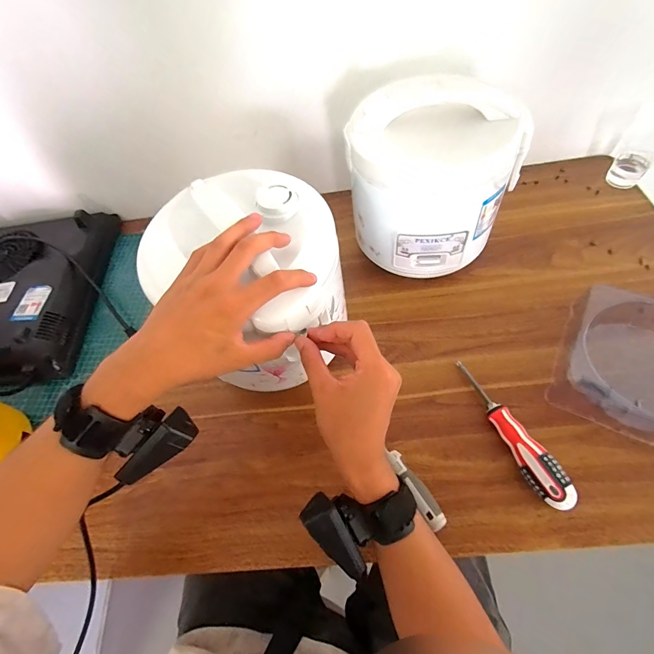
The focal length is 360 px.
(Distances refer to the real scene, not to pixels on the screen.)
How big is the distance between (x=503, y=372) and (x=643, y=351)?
180 millimetres

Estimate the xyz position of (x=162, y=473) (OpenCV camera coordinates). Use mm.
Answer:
(-205, 183, 445)

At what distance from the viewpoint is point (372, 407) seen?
0.28 m

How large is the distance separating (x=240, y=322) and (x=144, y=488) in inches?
11.77

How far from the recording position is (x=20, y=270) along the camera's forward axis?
604 mm

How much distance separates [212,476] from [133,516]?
10.0cm

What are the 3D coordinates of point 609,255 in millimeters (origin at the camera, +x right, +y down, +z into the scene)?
(432, -109, 545)

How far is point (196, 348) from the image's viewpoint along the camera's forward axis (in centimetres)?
27.4

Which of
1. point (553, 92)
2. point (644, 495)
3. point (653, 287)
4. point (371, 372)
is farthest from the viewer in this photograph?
point (553, 92)

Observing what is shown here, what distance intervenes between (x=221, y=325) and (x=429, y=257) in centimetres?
32.3

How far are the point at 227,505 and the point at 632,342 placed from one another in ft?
1.81

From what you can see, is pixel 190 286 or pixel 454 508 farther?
pixel 454 508

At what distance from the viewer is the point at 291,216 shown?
0.36 metres

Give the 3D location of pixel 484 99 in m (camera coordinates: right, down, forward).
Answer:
(0.186, -0.268, 0.421)

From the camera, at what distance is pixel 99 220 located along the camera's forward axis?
667mm

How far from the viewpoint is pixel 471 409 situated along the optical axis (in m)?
0.44

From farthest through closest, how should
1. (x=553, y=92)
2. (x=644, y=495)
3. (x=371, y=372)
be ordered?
1. (x=553, y=92)
2. (x=644, y=495)
3. (x=371, y=372)

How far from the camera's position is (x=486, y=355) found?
1.570 ft

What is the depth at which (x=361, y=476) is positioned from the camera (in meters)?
0.29

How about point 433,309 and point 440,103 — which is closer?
point 440,103

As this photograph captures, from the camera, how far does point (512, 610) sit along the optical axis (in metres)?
1.21

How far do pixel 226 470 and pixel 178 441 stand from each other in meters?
0.17
